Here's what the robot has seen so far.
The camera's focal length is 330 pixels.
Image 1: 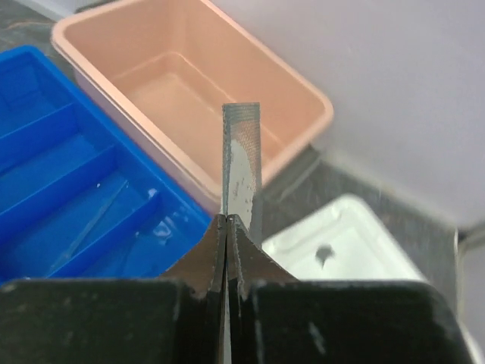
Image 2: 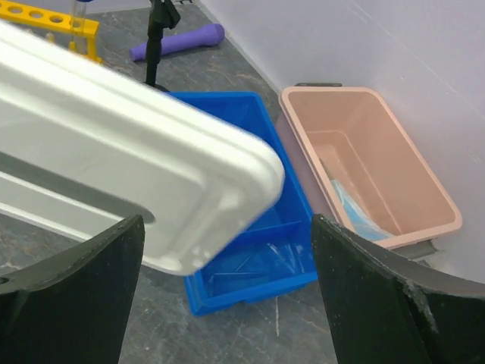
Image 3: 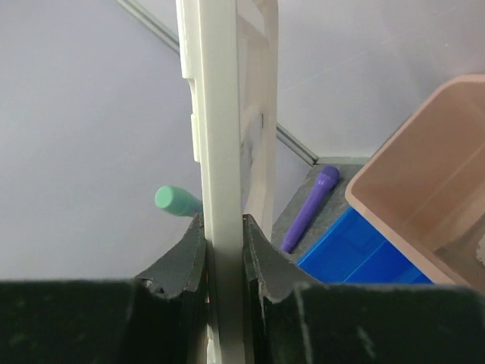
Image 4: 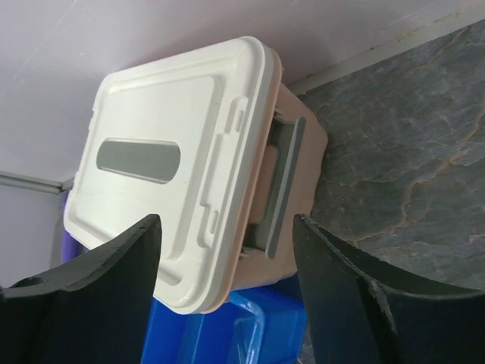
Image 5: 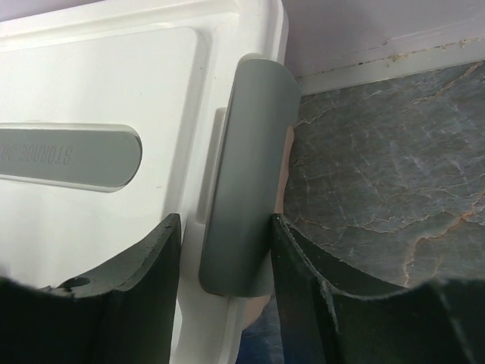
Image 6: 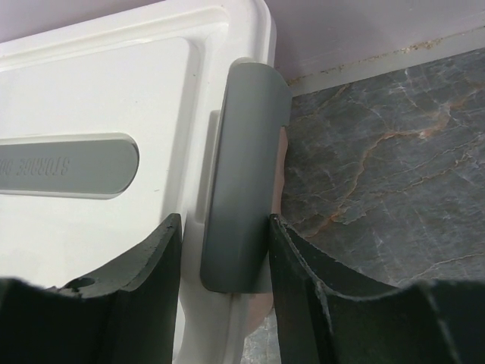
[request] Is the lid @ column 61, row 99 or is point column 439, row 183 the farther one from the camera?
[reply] point column 439, row 183
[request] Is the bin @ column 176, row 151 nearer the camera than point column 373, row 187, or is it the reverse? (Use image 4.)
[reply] the bin @ column 176, row 151
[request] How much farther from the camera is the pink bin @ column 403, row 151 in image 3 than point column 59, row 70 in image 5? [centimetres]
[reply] 25.1 cm
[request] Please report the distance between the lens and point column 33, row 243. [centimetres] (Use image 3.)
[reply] 84.2 cm
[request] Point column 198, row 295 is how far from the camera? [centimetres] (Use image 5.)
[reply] 13.4 cm
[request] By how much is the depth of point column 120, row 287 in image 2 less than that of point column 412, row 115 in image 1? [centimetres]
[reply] 36.0 cm
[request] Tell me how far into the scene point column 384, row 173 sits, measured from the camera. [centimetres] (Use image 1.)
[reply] 57.4 cm
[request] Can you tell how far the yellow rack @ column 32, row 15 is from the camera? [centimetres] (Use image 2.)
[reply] 53.8 cm
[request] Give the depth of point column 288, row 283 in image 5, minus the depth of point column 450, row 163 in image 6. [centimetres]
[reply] -14.8 cm
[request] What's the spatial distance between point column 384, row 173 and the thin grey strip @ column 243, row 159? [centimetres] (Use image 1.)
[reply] 47.4 cm
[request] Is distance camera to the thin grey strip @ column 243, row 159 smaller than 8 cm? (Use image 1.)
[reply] no
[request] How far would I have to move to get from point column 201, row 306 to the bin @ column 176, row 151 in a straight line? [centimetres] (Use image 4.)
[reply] 12.5 cm
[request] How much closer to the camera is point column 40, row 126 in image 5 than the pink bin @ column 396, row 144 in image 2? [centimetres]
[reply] 38.2 cm
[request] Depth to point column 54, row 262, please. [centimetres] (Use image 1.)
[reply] 36.1 cm
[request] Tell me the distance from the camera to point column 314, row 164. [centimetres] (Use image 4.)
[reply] 33.7 cm
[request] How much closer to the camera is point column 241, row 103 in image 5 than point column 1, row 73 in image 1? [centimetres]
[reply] 24.2 cm
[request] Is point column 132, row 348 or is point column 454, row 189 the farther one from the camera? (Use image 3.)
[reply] point column 454, row 189
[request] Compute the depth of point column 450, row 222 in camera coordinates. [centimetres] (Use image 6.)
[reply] 24.3 cm
